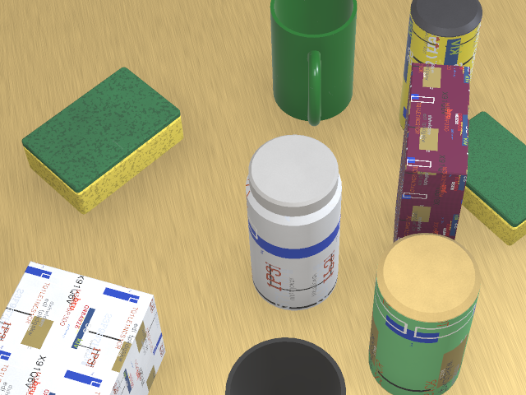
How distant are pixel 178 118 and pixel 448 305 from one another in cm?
31.0

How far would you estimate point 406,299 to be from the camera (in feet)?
2.33

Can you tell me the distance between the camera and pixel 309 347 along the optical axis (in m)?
0.72

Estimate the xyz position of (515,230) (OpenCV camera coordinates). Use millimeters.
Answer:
(190, 25, 855)

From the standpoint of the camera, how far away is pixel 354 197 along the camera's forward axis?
90.4 centimetres

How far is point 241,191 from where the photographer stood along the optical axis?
2.987 feet

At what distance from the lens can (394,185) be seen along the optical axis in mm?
909

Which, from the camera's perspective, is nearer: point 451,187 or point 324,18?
point 451,187

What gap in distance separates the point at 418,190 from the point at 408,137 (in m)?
0.04

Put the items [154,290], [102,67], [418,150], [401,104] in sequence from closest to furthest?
[418,150]
[154,290]
[401,104]
[102,67]

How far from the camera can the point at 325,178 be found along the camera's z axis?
74.4 cm

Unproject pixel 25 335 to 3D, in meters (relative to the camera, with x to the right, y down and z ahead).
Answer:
(-0.156, 0.090, 0.746)

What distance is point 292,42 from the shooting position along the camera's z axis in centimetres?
87.8

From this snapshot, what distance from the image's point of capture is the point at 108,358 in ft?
2.41

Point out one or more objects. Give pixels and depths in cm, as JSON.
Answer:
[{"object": "mug", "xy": [313, 57], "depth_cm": 87.3}, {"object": "can", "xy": [422, 313], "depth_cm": 70.3}]

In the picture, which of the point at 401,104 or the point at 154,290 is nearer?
the point at 154,290

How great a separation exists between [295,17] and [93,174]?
8.37 inches

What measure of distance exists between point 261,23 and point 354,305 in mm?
299
